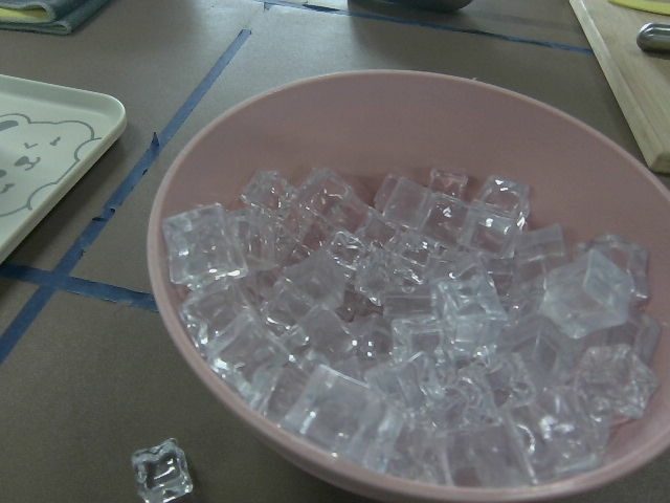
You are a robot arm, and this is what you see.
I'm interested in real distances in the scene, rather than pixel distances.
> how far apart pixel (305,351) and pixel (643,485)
About 6.5 in.
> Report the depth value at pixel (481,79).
17.4 in.
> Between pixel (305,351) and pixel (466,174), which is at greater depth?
pixel (466,174)
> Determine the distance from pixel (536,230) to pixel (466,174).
Straight line: 1.8 in.
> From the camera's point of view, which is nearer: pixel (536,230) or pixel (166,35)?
Pixel (536,230) is closer.
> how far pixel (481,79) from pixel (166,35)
Looks like 11.7 in.
